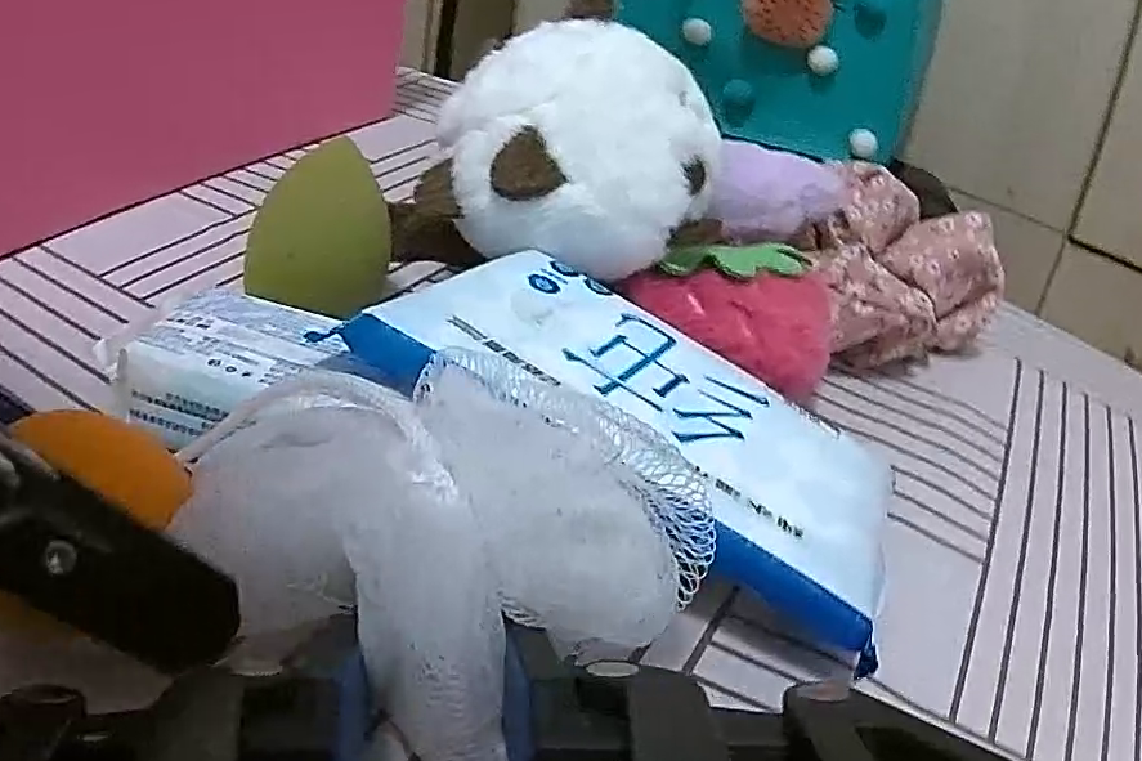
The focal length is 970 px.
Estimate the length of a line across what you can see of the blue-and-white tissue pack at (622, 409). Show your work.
Real span ≈ 12.2 cm
Endpoints: (427, 286), (883, 574)
Span in pixels = √((883 - 427)² + (574 - 286)²) = 539 px
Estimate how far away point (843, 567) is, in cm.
18.6
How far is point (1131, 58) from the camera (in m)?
0.765
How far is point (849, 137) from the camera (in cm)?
80.8
